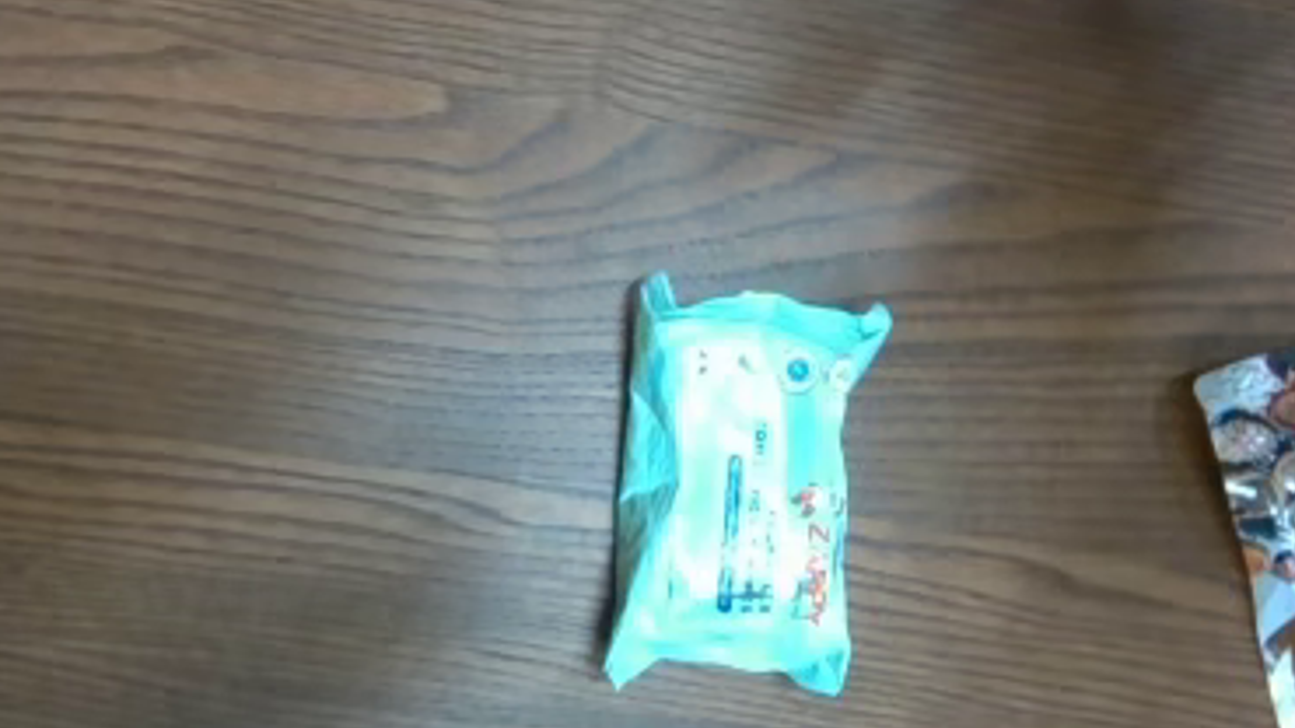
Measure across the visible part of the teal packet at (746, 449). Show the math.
Actual size ≈ 11.5 cm
Endpoints: (720, 661), (766, 297)
Size in the image = √((766 - 720)² + (661 - 297)²) = 367 px
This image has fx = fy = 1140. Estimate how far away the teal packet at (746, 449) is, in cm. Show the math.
Distance from the camera = focal length × actual size / size in the image = 1140 × 11.5 / 367 = 35.7 cm
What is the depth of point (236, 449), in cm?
36.0
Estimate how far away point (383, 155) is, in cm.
35.9
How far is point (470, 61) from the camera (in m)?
0.36
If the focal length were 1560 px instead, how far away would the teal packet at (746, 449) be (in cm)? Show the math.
Distance from the camera = focal length × actual size / size in the image = 1560 × 11.5 / 367 = 48.9 cm
